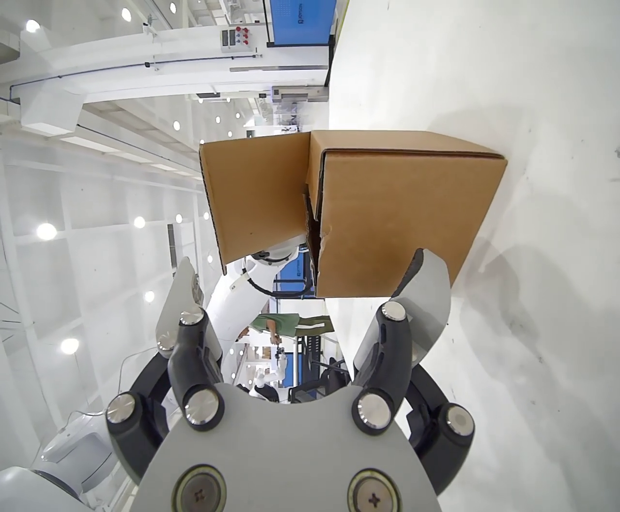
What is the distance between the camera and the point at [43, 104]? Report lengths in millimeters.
2451 millimeters
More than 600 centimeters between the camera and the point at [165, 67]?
no
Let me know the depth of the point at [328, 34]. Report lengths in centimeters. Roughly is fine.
242 centimeters
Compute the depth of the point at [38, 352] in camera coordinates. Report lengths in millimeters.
2790 millimeters
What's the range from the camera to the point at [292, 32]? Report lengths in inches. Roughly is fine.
95 inches
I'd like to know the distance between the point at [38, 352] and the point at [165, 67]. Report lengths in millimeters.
3842 millimeters
